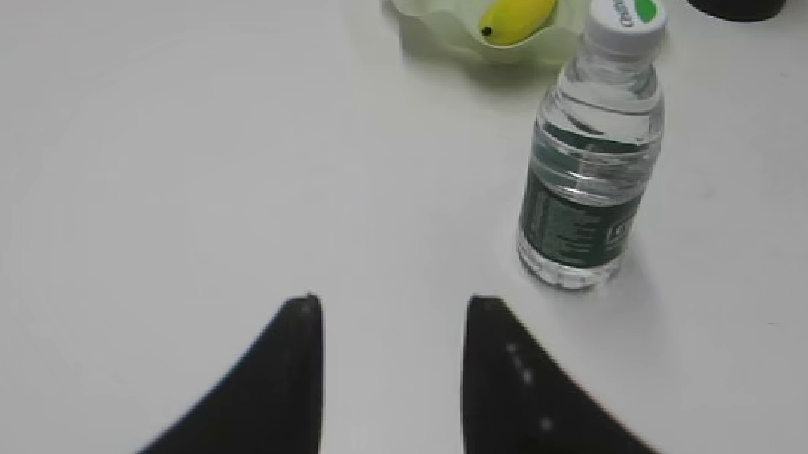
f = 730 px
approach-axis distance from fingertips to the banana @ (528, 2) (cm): 42.1
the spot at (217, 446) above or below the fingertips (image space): below
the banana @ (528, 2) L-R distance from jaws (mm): right 103
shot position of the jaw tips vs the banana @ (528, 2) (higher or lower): lower
